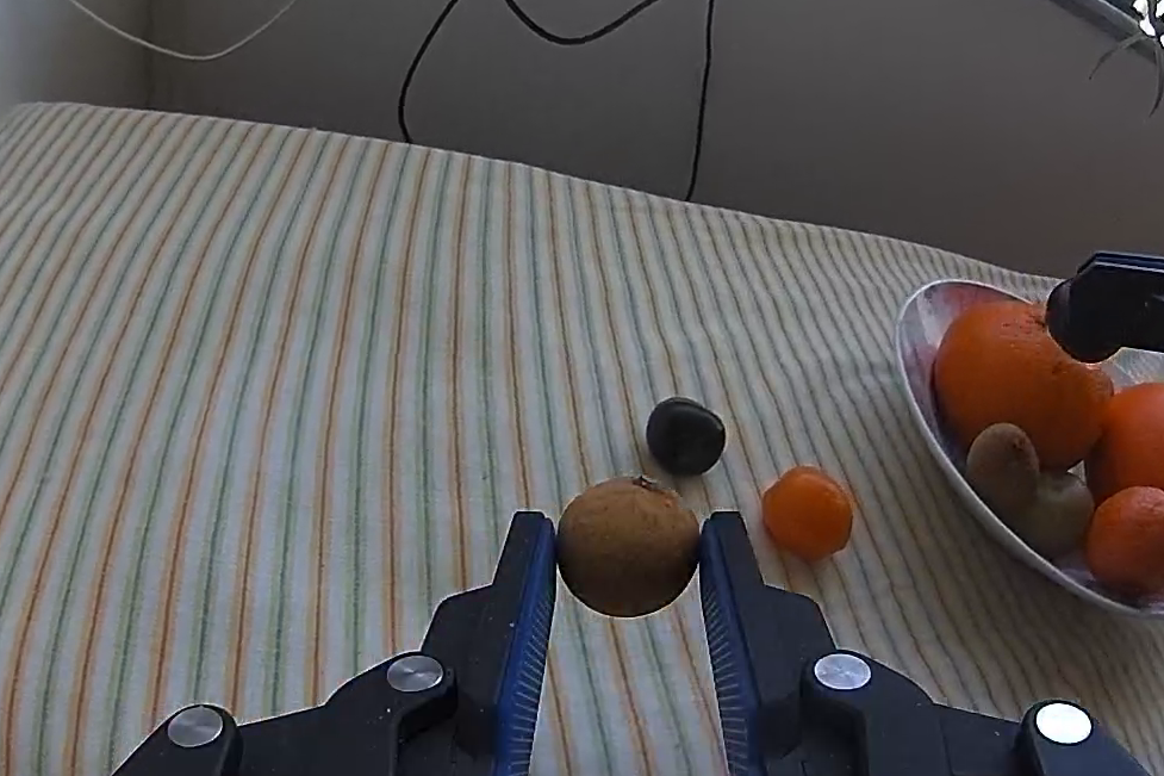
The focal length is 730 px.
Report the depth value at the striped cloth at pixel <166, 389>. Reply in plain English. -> Roughly 18.3 centimeters.
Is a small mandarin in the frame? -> Yes
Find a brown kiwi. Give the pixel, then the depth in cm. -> <627, 548>, 11.5 centimeters
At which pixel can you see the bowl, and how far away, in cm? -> <915, 328>, 27.4 centimeters
